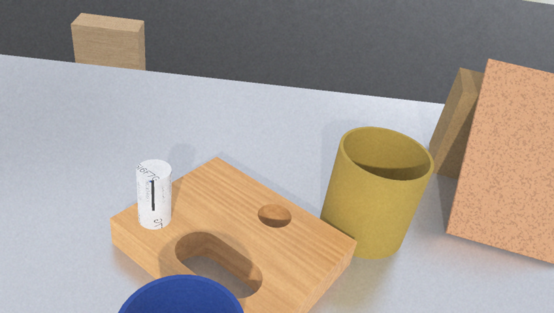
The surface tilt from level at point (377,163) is 90°.
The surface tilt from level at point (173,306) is 83°.
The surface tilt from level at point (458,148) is 90°.
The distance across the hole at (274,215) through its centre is 30 mm.
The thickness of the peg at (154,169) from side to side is 26 mm.
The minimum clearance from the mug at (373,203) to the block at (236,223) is 9 mm.
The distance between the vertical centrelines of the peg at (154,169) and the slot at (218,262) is 70 mm.
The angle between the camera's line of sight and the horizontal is 36°.
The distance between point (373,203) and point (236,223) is 115 mm.
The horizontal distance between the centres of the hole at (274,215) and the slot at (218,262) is 73 mm.
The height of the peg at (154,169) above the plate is 51 mm.
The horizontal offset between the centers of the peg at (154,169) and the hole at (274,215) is 101 mm.
